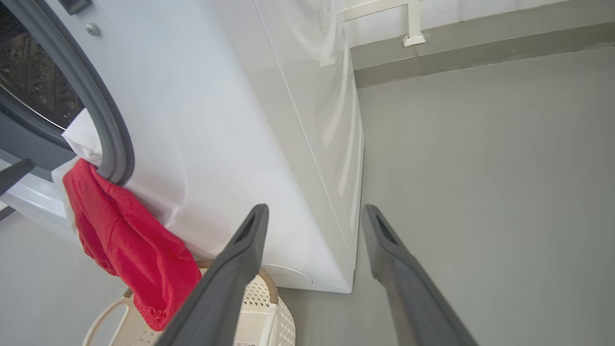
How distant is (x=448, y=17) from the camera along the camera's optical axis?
0.82 meters

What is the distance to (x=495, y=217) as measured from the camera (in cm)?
41.4

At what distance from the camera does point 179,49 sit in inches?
4.99

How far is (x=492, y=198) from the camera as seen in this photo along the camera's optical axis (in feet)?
1.45

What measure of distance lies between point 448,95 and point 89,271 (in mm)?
1200

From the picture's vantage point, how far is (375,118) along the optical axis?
71.9 centimetres

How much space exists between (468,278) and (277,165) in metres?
0.38

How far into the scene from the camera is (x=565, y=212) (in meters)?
0.38

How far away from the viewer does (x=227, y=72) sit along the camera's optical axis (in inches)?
5.16

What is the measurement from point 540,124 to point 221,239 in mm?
718

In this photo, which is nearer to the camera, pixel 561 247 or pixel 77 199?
pixel 77 199

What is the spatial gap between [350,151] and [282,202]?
0.770 feet

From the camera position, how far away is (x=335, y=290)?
38.7 cm

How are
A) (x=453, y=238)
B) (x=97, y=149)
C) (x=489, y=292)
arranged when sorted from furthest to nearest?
1. (x=453, y=238)
2. (x=489, y=292)
3. (x=97, y=149)

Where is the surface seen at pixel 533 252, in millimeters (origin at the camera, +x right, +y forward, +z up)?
(364, 357, -126)

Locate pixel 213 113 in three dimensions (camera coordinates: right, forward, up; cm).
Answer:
(-6.2, 15.6, 4.0)

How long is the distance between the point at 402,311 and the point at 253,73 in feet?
0.45

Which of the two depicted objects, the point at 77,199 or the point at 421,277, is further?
the point at 77,199

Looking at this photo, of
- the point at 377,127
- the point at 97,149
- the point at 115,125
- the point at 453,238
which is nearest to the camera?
the point at 115,125

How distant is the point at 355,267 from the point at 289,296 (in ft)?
0.44

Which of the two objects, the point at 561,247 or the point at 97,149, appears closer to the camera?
the point at 97,149

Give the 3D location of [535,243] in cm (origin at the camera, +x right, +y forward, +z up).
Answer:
(37.5, 36.4, -11.5)

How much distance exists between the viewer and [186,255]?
1.123 ft
